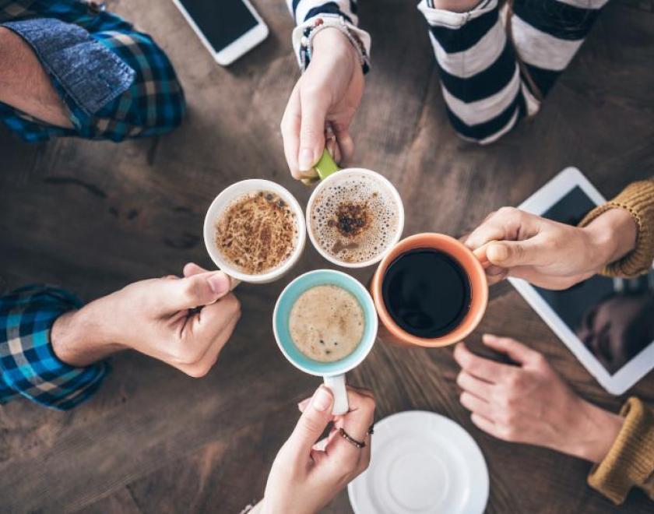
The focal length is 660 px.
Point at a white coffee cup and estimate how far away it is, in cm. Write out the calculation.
Position in the image: (343, 175)
Edges: (325, 150), (377, 261)
Span in the image = √((377 - 325)² + (261 - 150)²) = 123 px
Real span ≈ 10.4 cm
Distance from the camera = focal length × real span / span in the image = 660 × 10.4 / 123 = 55.8 cm
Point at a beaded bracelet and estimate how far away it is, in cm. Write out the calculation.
Position in the image: (338, 26)
Edges: (302, 34), (364, 45)
Span in the image = √((364 - 302)² + (45 - 34)²) = 63 px
Real span ≈ 5.8 cm
Distance from the camera = focal length × real span / span in the image = 660 × 5.8 / 63 = 60.8 cm
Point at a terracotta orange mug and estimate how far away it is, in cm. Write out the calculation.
Position in the image: (468, 269)
Edges: (379, 336), (474, 255)
Span in the image = √((474 - 379)² + (336 - 255)²) = 125 px
Real span ≈ 10.1 cm
Distance from the camera = focal length × real span / span in the image = 660 × 10.1 / 125 = 53.3 cm
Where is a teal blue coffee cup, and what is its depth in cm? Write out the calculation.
Position in the image: (308, 363)
Edges: (313, 271), (342, 413)
Span in the image = √((342 - 313)² + (413 - 271)²) = 145 px
Real span ≈ 12.5 cm
Distance from the camera = focal length × real span / span in the image = 660 × 12.5 / 145 = 56.9 cm
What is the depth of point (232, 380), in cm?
70.2
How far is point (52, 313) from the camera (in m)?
0.655
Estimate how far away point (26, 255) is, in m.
0.725
